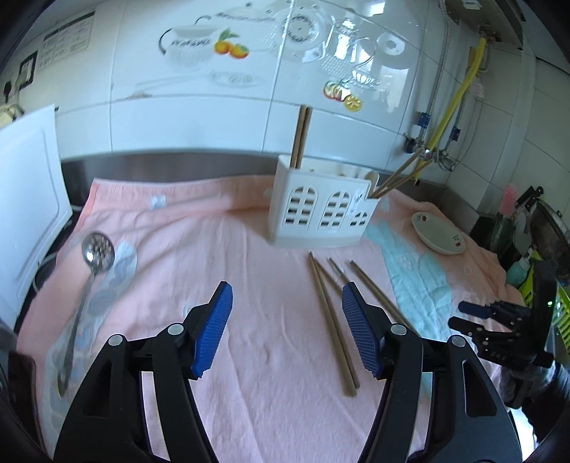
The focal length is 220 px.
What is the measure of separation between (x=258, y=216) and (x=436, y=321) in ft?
1.297

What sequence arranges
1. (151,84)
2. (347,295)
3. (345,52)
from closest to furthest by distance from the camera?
(347,295) < (151,84) < (345,52)

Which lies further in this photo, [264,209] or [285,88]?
[264,209]

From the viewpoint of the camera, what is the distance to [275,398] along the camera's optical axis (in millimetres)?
181

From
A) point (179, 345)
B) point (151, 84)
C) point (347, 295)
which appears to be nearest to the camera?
point (179, 345)

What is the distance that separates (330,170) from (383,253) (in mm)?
207

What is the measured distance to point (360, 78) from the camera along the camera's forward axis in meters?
0.369

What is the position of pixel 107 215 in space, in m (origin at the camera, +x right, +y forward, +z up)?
(-0.352, 0.323, 0.030)

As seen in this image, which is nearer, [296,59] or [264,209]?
[296,59]

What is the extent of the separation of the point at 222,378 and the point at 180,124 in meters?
0.416

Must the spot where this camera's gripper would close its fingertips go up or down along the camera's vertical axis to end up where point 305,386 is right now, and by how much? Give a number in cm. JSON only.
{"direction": "down", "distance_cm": 13.8}

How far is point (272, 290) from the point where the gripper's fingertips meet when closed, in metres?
0.179

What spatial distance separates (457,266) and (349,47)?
57.5cm

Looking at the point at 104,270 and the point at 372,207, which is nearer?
the point at 104,270

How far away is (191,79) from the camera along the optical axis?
0.300 metres

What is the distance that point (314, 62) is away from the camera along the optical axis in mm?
332

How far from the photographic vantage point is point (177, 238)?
337 millimetres

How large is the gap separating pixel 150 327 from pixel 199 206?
9.73 inches

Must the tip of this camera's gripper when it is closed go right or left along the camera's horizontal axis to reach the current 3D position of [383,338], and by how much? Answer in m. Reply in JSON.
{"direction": "right", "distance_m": 0.037}

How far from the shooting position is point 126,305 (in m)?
0.215

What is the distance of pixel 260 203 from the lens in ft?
1.471

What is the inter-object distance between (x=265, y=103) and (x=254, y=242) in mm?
264

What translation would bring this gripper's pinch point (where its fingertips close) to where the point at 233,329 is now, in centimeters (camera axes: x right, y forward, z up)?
(-6.4, 10.9, -8.5)

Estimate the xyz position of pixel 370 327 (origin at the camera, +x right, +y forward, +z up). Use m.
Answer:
(0.033, 0.078, -0.039)

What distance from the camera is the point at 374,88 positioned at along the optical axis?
0.388 meters

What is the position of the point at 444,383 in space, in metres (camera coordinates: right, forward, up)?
(0.056, 0.049, -0.055)

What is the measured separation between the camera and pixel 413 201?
0.562m
